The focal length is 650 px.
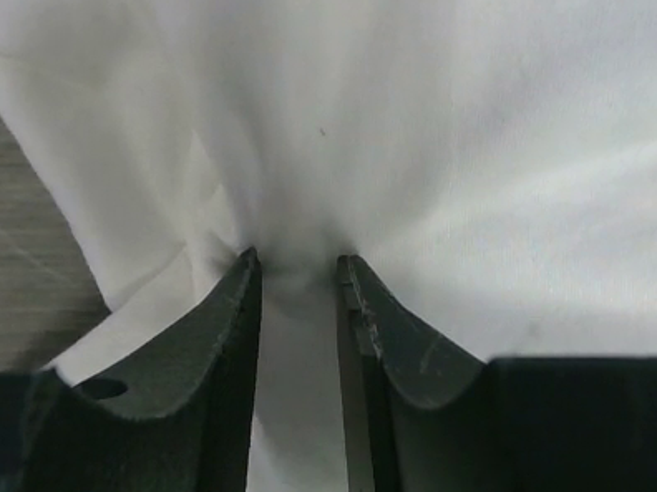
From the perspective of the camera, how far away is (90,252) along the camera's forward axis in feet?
0.476

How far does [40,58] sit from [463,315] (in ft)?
0.357

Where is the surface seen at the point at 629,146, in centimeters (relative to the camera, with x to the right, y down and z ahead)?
(6.7, -2.2, 14.3)

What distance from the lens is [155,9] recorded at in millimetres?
126

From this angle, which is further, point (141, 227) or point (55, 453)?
point (141, 227)

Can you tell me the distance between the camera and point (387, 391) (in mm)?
77

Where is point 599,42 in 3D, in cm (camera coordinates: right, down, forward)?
(5.6, -4.2, 13.3)

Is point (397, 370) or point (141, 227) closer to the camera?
point (397, 370)

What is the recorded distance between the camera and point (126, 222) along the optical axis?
5.67 inches

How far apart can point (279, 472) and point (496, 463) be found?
0.463ft

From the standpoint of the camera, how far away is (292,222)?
0.144 m

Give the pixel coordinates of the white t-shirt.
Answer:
(481, 4)

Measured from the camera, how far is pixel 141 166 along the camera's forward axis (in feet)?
0.461

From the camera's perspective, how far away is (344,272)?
5.27 inches

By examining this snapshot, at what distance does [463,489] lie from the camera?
0.047m

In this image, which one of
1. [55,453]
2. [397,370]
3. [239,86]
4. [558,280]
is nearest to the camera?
[55,453]

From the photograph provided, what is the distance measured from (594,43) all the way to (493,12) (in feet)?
0.074

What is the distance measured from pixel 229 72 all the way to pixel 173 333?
0.059 m
